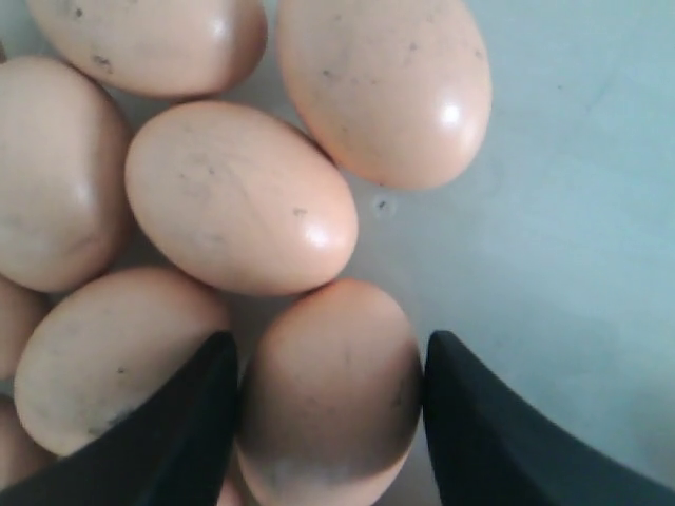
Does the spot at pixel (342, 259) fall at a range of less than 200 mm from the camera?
Yes.
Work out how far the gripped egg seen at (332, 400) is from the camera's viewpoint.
Depth: 98 mm.
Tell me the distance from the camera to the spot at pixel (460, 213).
About 141 mm.
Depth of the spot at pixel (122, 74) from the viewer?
Somewhere near 113 mm.
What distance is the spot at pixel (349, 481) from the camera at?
I'd say 99 mm.
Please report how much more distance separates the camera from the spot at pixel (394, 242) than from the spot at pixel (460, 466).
50 mm, approximately.
